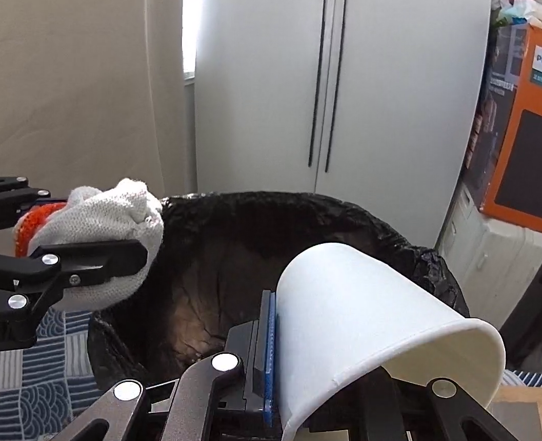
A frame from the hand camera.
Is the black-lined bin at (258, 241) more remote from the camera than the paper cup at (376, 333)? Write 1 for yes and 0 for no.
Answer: 1
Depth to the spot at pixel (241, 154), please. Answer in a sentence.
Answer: The spot at pixel (241, 154) lies at roughly 117.4 cm from the camera.
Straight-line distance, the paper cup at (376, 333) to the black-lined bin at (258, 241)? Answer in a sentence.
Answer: The Euclidean distance from the paper cup at (376, 333) to the black-lined bin at (258, 241) measures 26.0 cm.
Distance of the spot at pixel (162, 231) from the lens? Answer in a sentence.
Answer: The distance between the lens and the spot at pixel (162, 231) is 14.8 cm.
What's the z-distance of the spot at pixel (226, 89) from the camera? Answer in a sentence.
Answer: Along the camera's viewing axis, the spot at pixel (226, 89) is 105.6 cm out.
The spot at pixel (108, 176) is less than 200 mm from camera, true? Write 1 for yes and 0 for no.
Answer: 0
